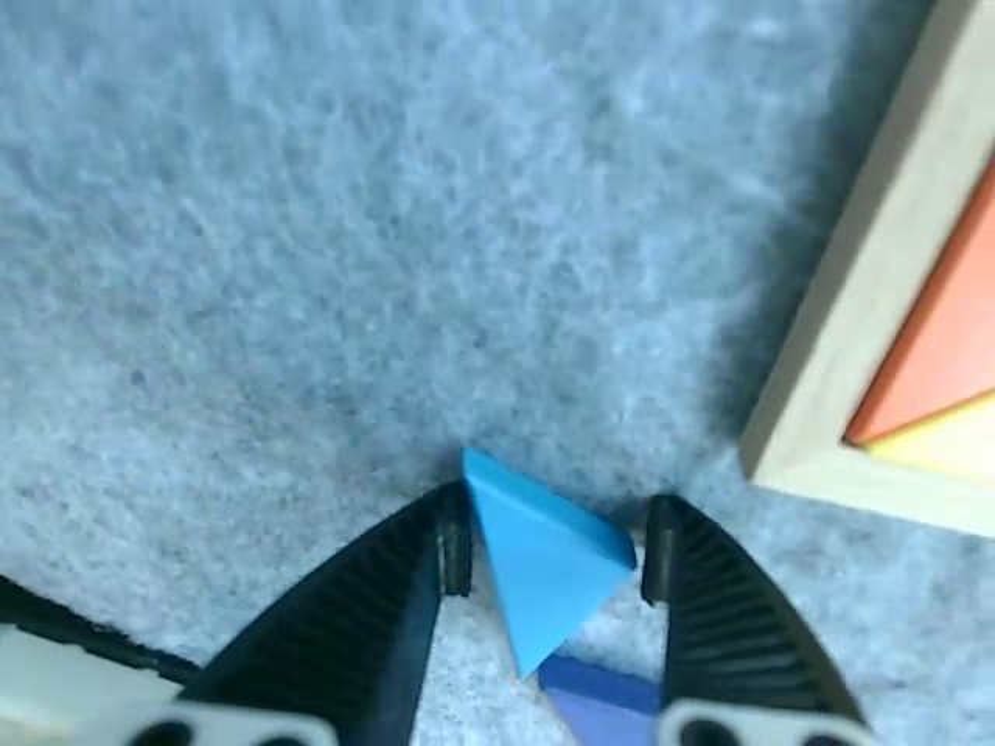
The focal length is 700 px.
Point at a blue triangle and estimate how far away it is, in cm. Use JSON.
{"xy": [544, 568], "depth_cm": 11.2}
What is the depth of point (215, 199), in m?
0.094
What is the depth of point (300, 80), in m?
0.085
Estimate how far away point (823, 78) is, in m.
0.077
